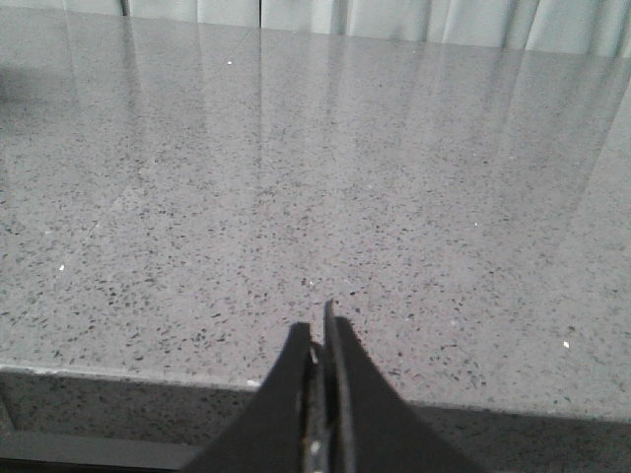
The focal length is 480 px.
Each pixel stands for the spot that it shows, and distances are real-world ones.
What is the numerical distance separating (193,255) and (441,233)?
0.454 feet

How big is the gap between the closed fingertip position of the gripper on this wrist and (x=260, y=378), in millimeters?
74

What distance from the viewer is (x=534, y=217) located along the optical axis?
0.301 m

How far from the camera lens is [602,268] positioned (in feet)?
0.854

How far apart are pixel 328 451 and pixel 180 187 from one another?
8.90 inches

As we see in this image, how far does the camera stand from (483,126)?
434 mm

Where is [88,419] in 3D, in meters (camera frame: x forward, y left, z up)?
(0.188, 0.086, -0.075)

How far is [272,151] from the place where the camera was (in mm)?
355

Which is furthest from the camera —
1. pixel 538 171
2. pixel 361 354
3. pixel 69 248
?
pixel 538 171

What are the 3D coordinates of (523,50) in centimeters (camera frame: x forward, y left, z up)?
(71.8, -30.8, 25.6)

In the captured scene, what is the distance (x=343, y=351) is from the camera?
0.314ft

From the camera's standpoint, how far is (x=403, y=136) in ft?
1.310

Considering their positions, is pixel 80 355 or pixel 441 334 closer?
pixel 80 355

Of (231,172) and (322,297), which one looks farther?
(231,172)

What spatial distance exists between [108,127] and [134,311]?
0.211m

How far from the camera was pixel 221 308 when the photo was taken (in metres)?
0.213

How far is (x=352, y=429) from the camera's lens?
0.071m

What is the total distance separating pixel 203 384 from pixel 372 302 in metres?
0.084

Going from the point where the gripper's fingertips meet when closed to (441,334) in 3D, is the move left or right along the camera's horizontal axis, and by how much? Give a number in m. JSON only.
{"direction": "right", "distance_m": 0.052}

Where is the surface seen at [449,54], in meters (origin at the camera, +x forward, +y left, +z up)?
(0.663, -0.185, 0.232)

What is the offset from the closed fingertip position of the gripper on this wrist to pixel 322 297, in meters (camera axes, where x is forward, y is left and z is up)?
(0.108, -0.002, -0.001)

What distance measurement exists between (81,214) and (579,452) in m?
0.259

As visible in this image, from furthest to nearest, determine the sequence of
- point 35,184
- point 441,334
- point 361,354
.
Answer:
1. point 35,184
2. point 441,334
3. point 361,354

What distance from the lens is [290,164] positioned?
34.0 cm

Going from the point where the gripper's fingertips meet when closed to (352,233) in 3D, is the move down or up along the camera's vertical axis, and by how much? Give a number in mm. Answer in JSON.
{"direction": "up", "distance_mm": 28}

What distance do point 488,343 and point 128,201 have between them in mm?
206

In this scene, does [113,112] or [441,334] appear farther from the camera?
[113,112]
